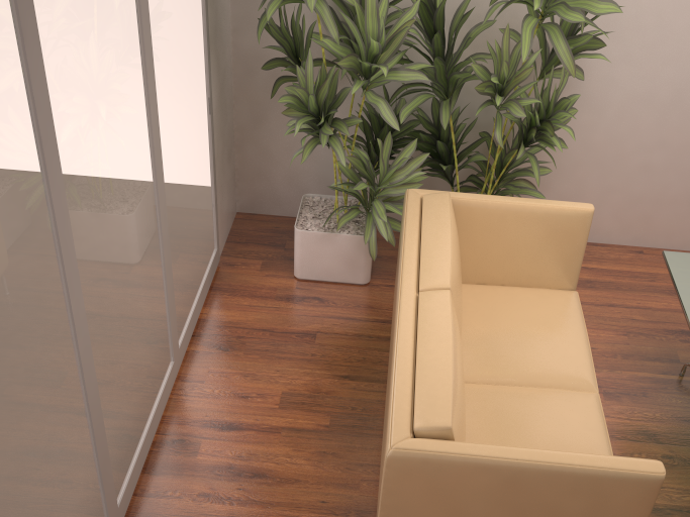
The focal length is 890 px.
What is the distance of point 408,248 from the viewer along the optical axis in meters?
3.72

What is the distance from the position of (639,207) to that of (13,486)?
4.09 m

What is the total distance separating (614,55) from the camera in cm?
491

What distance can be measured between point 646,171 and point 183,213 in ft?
8.85

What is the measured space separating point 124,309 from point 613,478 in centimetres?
181

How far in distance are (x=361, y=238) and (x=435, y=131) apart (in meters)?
0.69

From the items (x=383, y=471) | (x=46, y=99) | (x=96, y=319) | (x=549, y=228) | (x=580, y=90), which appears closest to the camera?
(x=46, y=99)

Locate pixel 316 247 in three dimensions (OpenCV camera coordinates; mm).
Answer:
(-152, -53, 4849)

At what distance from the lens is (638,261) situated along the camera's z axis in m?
5.32

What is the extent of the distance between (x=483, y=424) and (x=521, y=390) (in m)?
0.29

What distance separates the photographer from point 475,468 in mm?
2694

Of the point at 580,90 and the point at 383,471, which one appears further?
the point at 580,90

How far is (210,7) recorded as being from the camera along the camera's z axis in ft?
14.7

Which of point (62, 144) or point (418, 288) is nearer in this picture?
point (62, 144)

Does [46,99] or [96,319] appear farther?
[96,319]

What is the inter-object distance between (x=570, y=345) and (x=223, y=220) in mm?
2210

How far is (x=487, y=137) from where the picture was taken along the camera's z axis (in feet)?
15.8

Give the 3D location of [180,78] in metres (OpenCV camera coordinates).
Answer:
(-0.70, -0.75, 3.93)

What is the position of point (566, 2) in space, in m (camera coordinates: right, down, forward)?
(0.96, -1.10, 4.10)

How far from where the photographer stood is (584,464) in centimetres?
267

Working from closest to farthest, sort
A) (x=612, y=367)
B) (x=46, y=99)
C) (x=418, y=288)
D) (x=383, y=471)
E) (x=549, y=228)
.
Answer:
(x=46, y=99)
(x=383, y=471)
(x=418, y=288)
(x=549, y=228)
(x=612, y=367)

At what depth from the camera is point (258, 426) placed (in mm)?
3915

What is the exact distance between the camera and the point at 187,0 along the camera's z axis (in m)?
3.98
